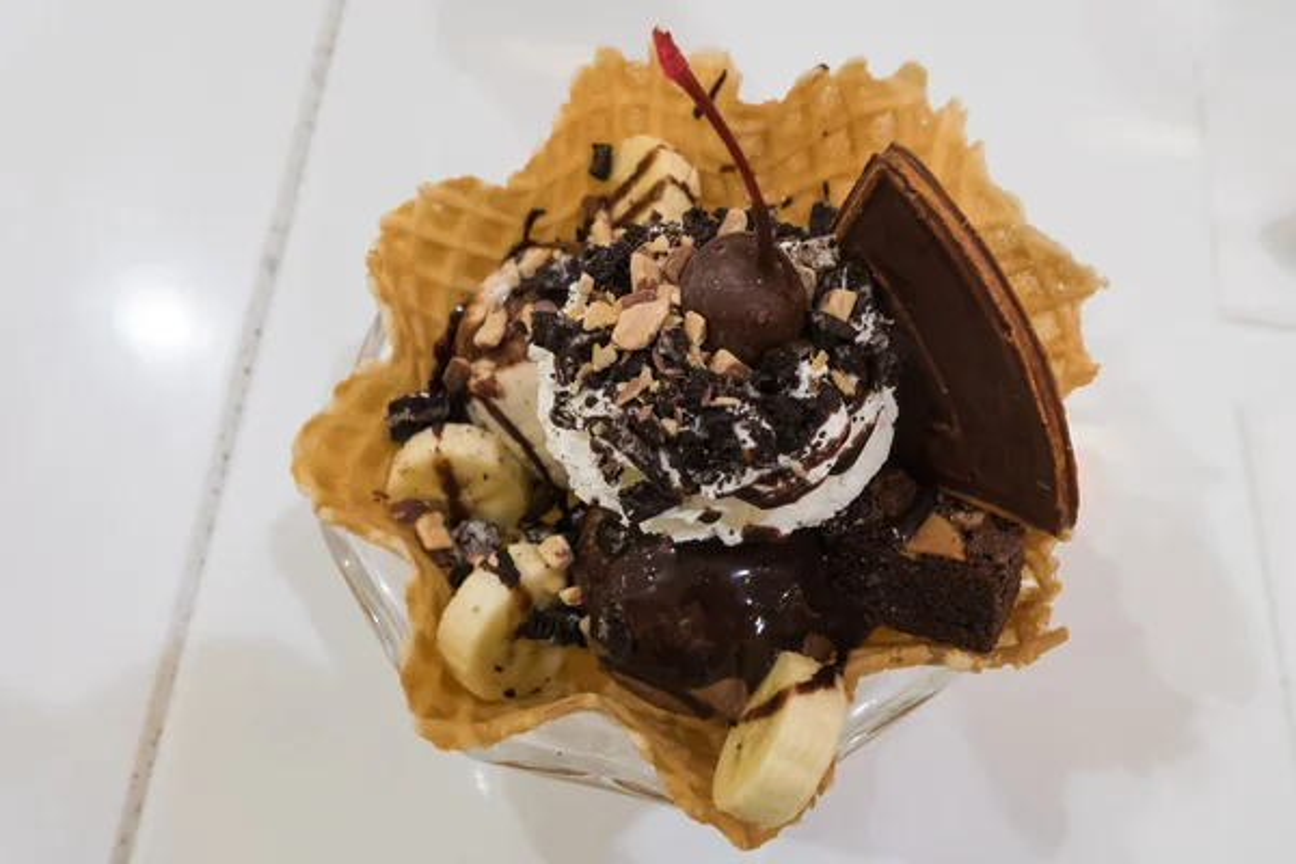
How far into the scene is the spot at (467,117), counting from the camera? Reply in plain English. I'd say 416 mm.
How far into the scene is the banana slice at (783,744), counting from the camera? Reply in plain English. Estimated at 288 mm.
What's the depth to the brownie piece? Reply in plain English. Close to 305 mm.
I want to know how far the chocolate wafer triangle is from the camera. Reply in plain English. Approximately 288 mm.
